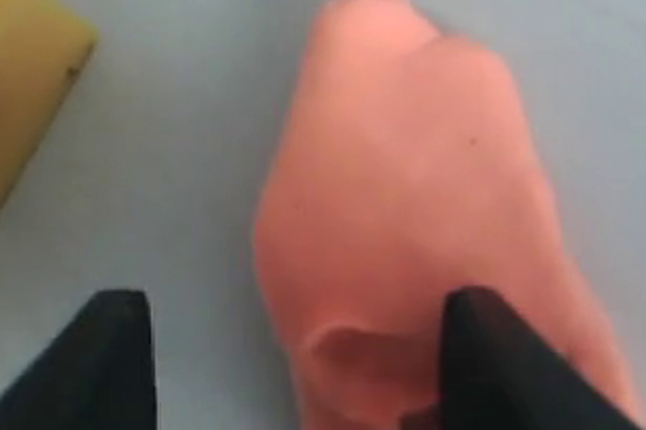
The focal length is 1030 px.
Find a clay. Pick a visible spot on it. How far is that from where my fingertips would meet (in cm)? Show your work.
Where the fingertips would meet: pixel (302, 366), depth ~ 12.0 cm
Clay: pixel (407, 191), depth ~ 13.3 cm
Forward = object depth - fingertip depth = 13.3 - 12.0 = 1.3 cm
Right of the fingertips ~ 1.4 cm
Down from the fingertips ~ -1.9 cm
Straight-line distance = sqrt(forward**2 + right**2 + down**2) = sqrt(1.3**2 + 1.4**2 + (-1.9)**2) = 2.7 cm
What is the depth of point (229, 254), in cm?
15.1
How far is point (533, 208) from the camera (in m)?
0.129
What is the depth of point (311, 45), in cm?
14.2
